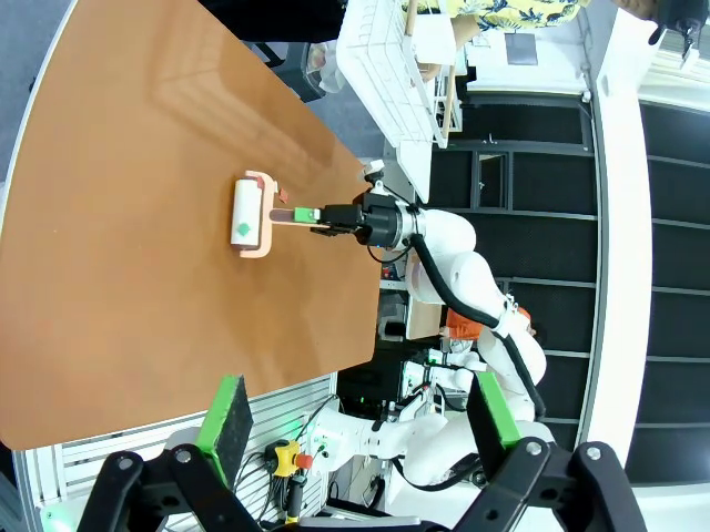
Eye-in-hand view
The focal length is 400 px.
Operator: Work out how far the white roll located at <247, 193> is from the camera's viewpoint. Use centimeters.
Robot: 59 centimetres
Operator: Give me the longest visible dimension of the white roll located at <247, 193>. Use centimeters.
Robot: 10 centimetres
